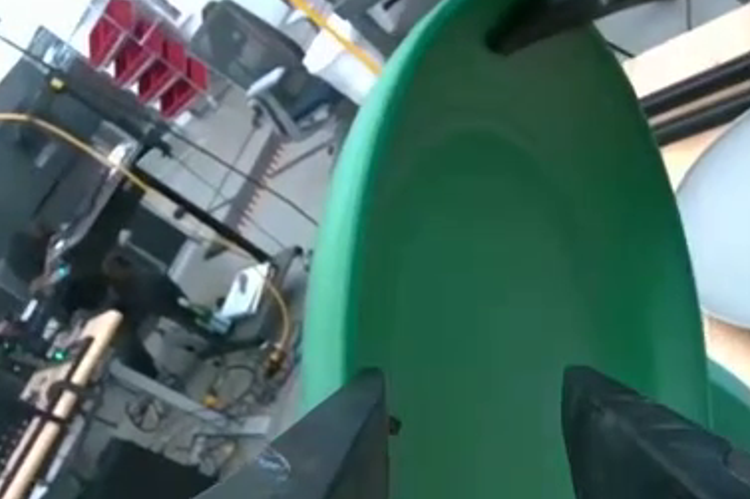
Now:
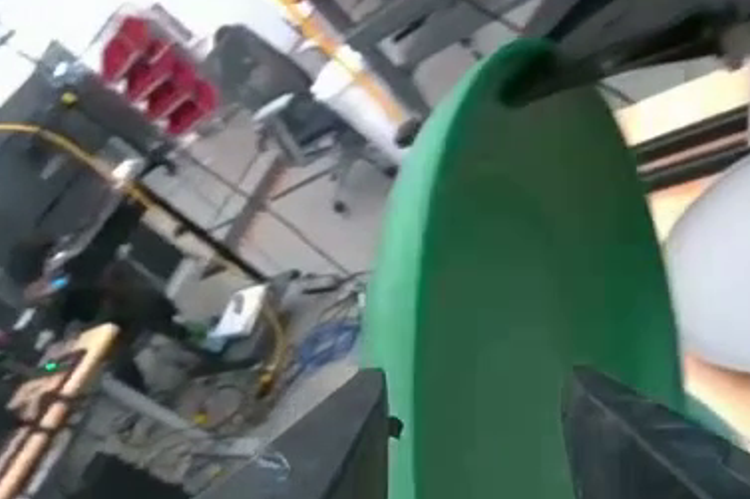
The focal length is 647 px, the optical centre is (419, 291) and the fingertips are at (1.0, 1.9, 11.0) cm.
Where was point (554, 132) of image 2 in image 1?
[549, 81]
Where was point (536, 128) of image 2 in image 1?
[529, 77]
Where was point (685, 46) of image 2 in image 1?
out of view
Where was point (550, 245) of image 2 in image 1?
[559, 206]
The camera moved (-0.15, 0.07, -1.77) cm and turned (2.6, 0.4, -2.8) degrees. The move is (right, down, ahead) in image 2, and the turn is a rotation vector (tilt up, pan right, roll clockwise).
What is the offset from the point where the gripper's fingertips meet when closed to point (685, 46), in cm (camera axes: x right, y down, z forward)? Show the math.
Same point in image 1: out of view, so can't triangulate
Depth ≈ 21.0 cm
Right of the camera = (x − centre x) × depth ÷ focal length = (685 − 419) × 21.0 ÷ 647 = 8.6 cm
Down from the camera = (y − centre y) × depth ÷ focal length = (46 − 291) × 21.0 ÷ 647 = -8.0 cm
Offset = (right, down, depth) − fingertips = (8.6, -8.0, 21.0) − (1.0, 1.9, 11.0) = (7.6, -9.9, 10.0) cm
If I closed now, would that point be between the fingertips? no
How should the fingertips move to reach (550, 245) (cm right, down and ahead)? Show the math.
Same point in image 1: (559, 206)
Lens distortion: small
Corrected for the turn = (559, 206) rotated by (-2.6, -0.4, 2.8) degrees = (557, 243)
Disparity in x = 557 − 550 = 7 px, too small to triangulate
Depth ≈ 26.6 cm
Right of the camera = (x − centre x) × depth ÷ focal length = (550 − 419) × 26.6 ÷ 647 = 5.4 cm
Down from the camera = (y − centre y) × depth ÷ focal length = (245 − 291) × 26.6 ÷ 647 = -1.9 cm
Offset = (right, down, depth) − fingertips = (5.4, -1.9, 26.6) − (1.0, 1.9, 11.0) = (4.4, -3.8, 15.6) cm
If I closed now, would that point be between the fingertips? no
